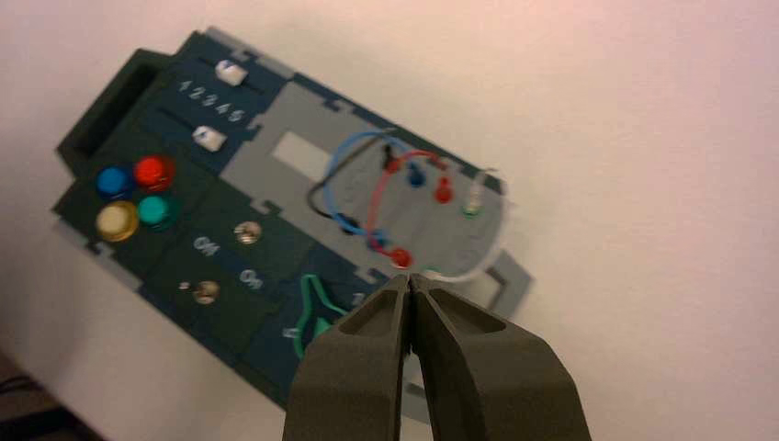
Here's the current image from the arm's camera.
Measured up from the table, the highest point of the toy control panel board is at 0.095 metres.
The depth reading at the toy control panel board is 0.303 metres.
